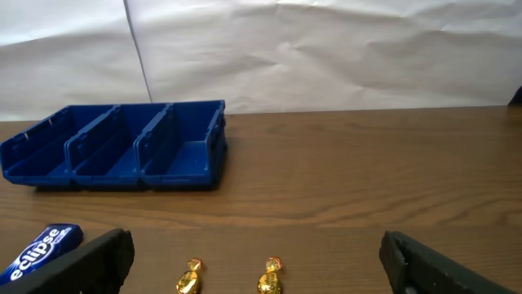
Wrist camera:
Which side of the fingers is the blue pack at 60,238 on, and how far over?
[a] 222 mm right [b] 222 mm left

[b]

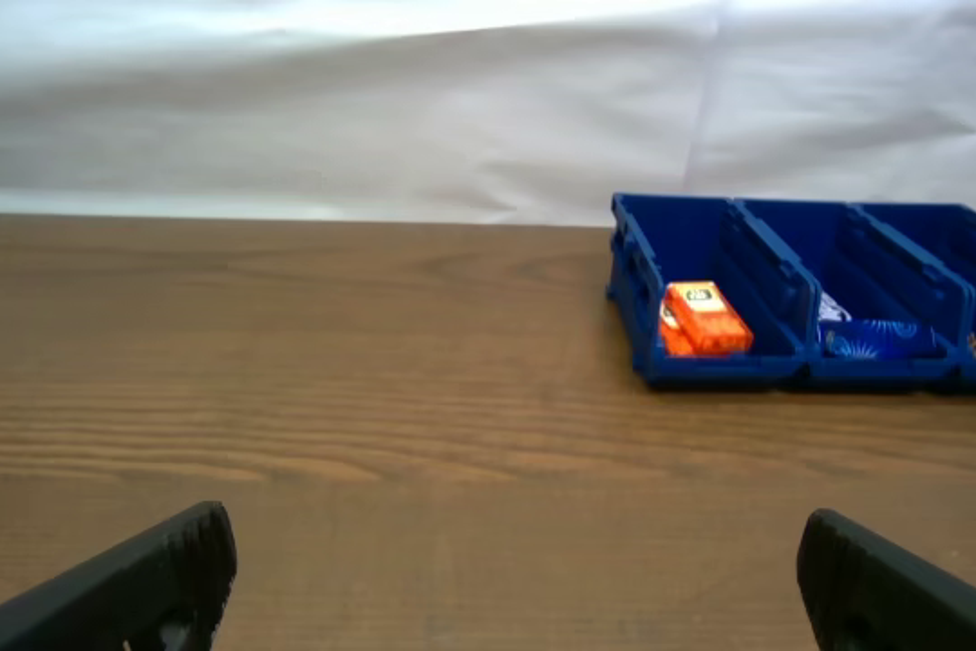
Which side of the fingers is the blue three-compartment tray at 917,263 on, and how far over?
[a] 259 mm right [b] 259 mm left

[a]

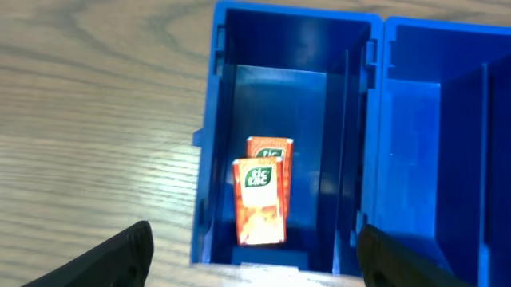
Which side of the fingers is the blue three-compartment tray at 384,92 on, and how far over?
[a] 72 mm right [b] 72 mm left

[a]

